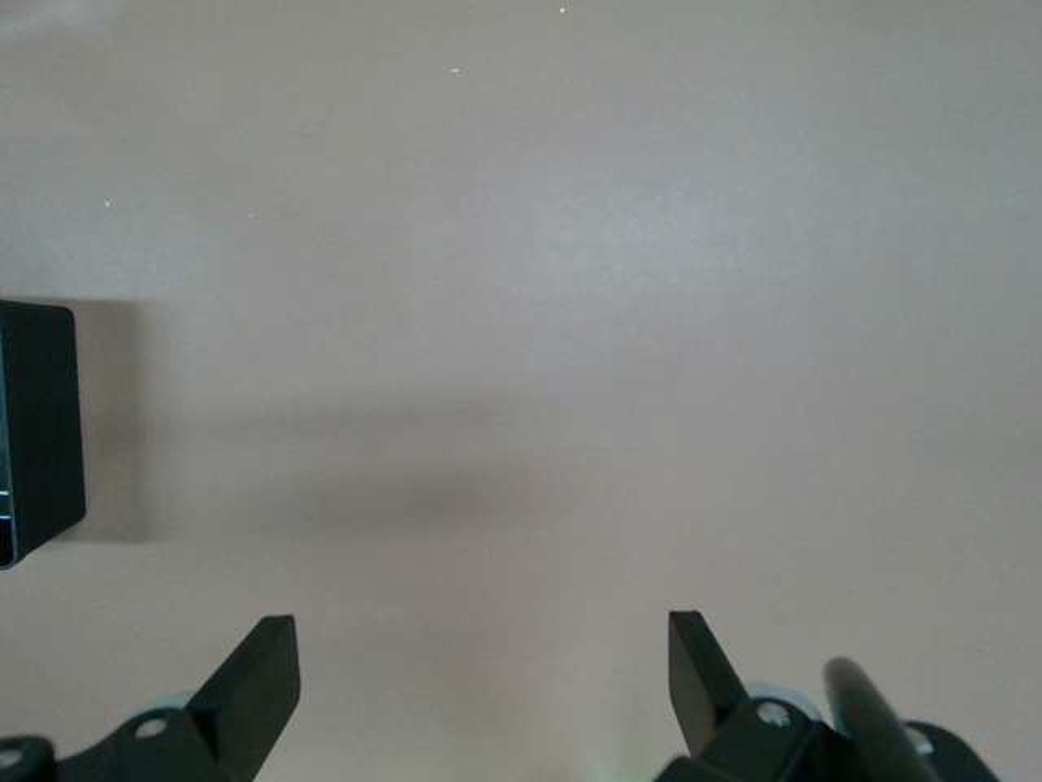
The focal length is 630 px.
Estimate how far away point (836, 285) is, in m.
0.616
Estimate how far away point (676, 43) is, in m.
0.587
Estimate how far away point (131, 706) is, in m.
0.691
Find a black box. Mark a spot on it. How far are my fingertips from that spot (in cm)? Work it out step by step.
Where the fingertips would meet: at (483, 623), depth ≈ 16.4 cm
Black box: at (41, 440), depth ≈ 57.7 cm
Forward = object depth − fingertip depth = 57.7 − 16.4 = 41.3 cm
Right of the fingertips ≈ -43.7 cm
Down from the fingertips ≈ -1.6 cm
Total distance = √(forward² + right² + down²) = √(41.3² + (-43.7)² + (-1.6)²) = 60.1 cm
